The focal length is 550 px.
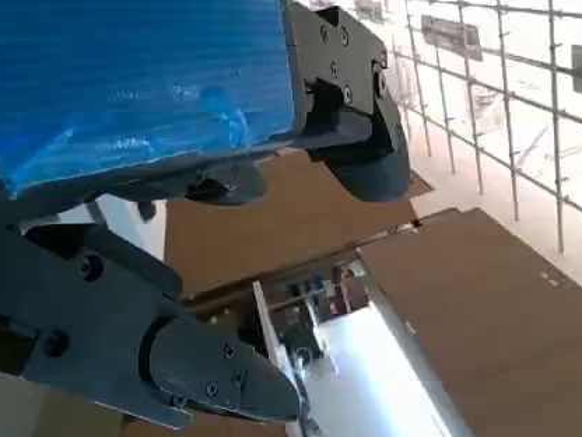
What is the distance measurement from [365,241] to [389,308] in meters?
0.945

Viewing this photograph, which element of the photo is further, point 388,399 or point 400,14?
point 400,14

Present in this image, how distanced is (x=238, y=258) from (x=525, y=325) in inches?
85.70

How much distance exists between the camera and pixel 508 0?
363.5 centimetres

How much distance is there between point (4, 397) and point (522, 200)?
3492 mm

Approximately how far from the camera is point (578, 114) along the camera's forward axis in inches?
127.98

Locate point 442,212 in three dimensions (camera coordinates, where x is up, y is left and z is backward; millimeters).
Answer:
(43, -1085, -3903)

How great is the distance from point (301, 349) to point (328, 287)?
753mm

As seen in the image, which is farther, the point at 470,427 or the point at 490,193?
the point at 490,193

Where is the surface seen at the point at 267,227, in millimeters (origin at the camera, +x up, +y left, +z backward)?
(-74, 174, -4216)

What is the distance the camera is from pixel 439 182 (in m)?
4.743

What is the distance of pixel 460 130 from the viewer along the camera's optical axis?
4.662 m

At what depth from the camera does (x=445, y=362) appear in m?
2.514

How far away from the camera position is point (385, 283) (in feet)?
10.771

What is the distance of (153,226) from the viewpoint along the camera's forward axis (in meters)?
1.427

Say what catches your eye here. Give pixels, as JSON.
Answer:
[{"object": "blue tape", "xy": [128, 37]}]

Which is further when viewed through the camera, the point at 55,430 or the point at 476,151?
the point at 476,151

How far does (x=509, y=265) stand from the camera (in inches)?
119.93
